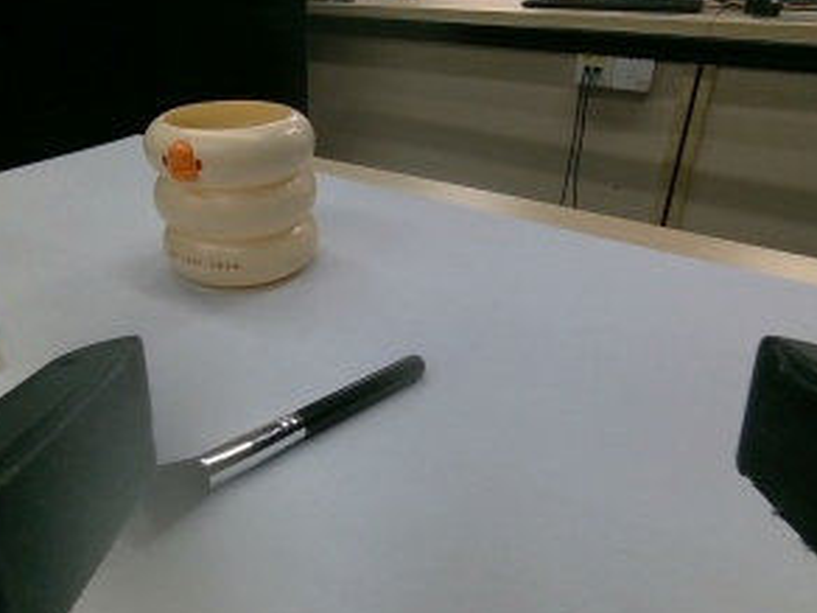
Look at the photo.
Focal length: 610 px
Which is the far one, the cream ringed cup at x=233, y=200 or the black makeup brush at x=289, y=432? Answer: The cream ringed cup
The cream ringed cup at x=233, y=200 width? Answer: 9.6cm
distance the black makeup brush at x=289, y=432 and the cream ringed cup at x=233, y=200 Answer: 15.7cm
